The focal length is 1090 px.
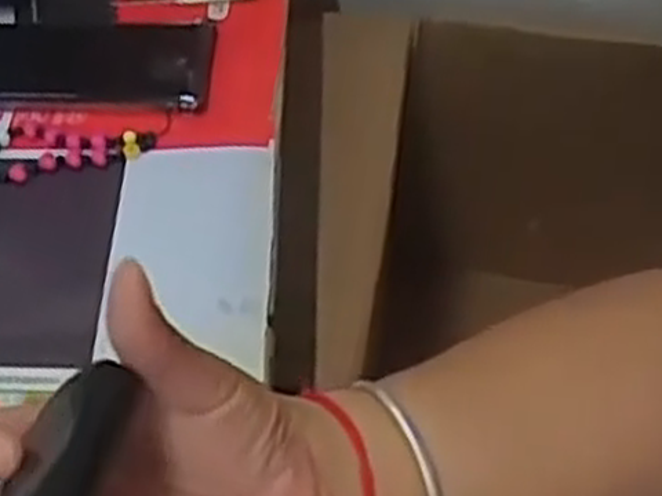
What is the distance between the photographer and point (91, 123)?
62.7 cm

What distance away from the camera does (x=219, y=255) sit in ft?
1.871

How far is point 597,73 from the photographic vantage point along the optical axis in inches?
34.79

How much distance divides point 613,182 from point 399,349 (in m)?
0.268

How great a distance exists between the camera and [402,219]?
102.9 cm

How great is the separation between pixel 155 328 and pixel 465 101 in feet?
2.075

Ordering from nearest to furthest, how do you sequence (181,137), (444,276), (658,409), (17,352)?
(658,409), (17,352), (181,137), (444,276)

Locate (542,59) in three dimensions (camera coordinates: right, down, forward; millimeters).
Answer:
(163, -147, 875)

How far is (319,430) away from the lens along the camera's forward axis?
1.234 feet

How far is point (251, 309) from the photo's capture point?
55.5 cm

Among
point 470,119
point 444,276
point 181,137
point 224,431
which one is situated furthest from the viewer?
point 444,276

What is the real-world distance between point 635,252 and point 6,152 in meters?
0.635

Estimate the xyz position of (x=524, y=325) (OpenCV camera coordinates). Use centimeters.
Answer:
(7.2, 2.8, 44.0)

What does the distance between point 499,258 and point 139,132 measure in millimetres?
518

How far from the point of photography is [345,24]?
84.9cm

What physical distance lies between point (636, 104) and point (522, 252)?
0.197 metres

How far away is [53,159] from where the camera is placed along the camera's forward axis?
1.984 ft

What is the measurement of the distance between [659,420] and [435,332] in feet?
2.314

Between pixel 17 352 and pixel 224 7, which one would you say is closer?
pixel 17 352

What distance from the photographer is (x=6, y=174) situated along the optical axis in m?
0.602

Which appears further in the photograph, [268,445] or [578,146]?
[578,146]

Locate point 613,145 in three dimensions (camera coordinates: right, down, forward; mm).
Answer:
(231, -88, 953)

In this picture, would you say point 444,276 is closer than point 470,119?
No
